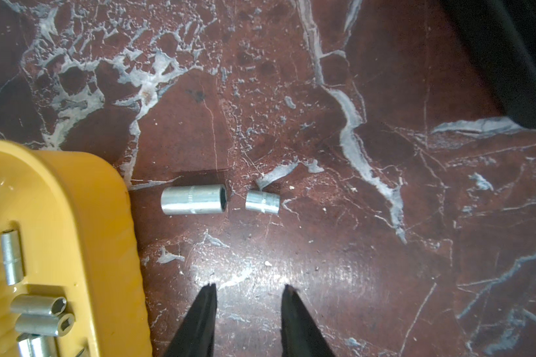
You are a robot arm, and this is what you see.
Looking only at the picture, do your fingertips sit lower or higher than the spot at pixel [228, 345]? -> higher
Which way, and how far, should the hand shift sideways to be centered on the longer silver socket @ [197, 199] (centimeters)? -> left: 4
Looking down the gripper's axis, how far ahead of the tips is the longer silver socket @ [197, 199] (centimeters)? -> 7
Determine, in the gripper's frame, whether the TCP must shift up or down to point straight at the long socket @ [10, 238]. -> down
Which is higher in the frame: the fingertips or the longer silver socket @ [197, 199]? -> the longer silver socket @ [197, 199]
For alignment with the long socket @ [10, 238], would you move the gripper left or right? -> left
